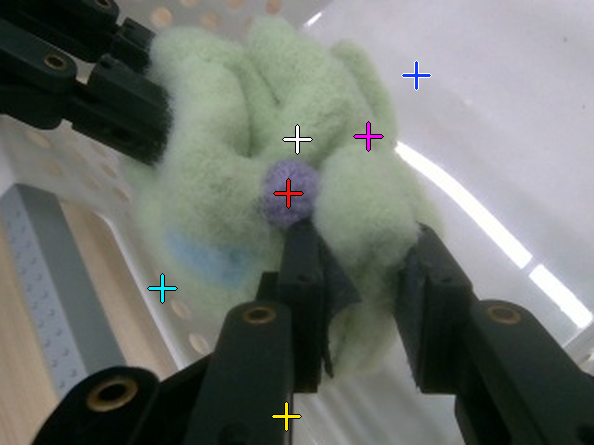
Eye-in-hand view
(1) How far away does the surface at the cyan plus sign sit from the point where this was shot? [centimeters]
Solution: 19.7
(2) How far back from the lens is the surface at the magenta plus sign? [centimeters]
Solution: 9.2
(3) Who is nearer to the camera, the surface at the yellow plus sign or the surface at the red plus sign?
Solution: surface at the yellow plus sign
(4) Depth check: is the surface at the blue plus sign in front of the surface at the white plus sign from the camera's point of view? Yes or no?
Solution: No
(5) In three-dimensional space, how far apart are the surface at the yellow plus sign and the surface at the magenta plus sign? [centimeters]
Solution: 6.3
